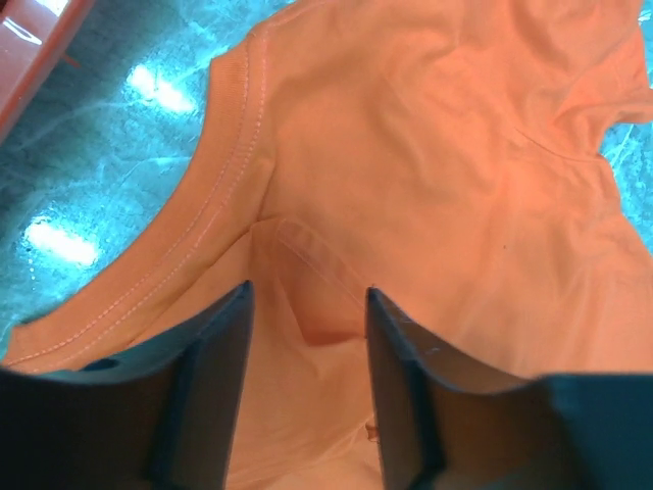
Prompt: Seen from the camera, which is farther off, the spot at [151, 228] or the spot at [311, 312]?
Response: spot at [311, 312]

Prompt: does the spot at [257, 401] sit closer to the lens than the spot at [59, 66] does
(Y/N)
Response: N.

Prompt: Between the spot at [299, 54] and the spot at [423, 138], which is further from where the shot was taken?
Response: spot at [423, 138]

